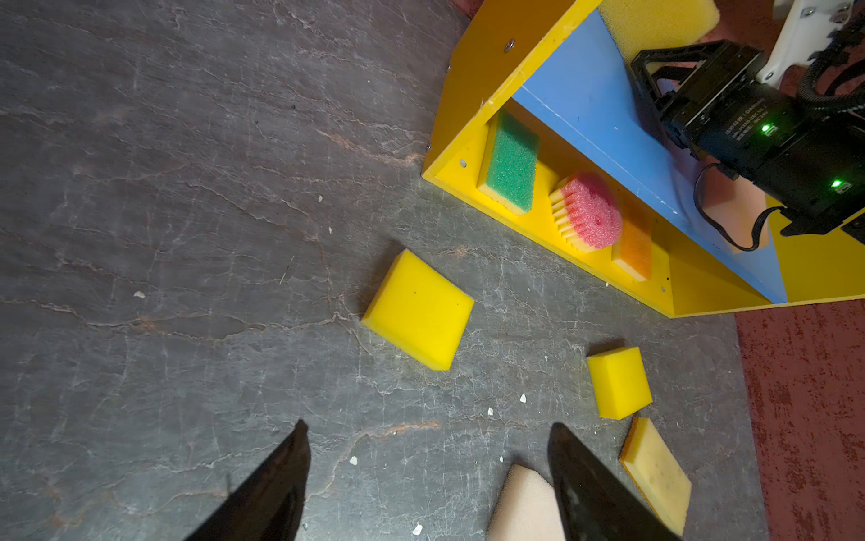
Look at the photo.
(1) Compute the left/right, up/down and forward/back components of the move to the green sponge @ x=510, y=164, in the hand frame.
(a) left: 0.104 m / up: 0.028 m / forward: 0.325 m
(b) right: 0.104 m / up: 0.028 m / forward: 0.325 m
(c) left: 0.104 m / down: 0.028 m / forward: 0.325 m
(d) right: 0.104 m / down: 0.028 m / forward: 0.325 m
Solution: (b) right: 0.104 m / up: 0.028 m / forward: 0.325 m
